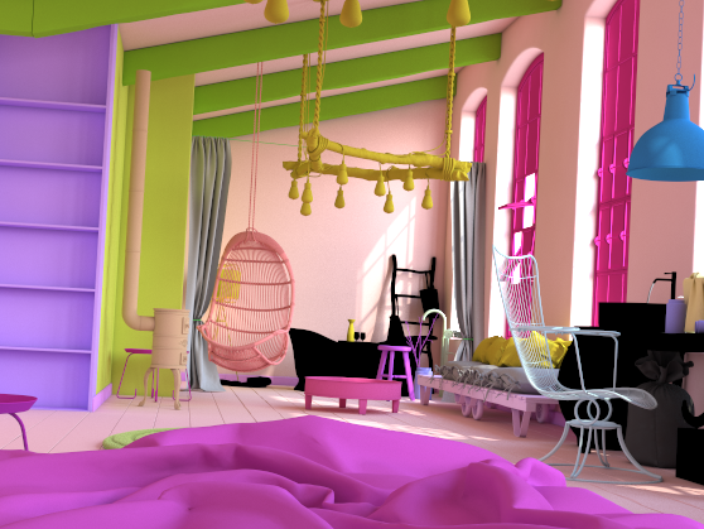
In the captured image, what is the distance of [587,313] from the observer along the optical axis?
974 centimetres

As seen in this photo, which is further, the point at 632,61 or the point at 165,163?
the point at 165,163

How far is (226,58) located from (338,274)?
4.84 meters

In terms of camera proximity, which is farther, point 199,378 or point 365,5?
point 199,378

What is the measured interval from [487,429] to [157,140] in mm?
4361

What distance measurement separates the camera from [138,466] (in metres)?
2.16

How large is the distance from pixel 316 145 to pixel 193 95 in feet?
7.11

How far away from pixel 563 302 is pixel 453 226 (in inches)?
115

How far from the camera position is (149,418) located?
817 centimetres

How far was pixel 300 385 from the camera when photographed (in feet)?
42.9

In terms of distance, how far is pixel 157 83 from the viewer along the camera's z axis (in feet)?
35.6

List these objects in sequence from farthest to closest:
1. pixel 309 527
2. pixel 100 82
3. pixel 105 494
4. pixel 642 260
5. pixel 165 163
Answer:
pixel 165 163, pixel 100 82, pixel 642 260, pixel 105 494, pixel 309 527

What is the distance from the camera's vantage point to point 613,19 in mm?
9770

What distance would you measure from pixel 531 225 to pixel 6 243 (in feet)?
19.6

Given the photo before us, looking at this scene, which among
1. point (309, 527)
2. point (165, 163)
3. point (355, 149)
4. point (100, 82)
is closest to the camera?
point (309, 527)

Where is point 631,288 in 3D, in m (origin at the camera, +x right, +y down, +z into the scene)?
(2.10, 0.18, 8.43)

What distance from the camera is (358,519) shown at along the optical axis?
1.80 meters

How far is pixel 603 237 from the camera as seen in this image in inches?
380

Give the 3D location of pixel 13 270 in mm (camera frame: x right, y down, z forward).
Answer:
(-2629, 50, 8665)

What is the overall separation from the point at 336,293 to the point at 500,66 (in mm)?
3644

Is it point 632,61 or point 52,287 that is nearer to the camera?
point 52,287

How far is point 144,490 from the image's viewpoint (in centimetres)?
198

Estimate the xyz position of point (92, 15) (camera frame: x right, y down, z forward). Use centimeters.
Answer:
(-181, -173, 784)
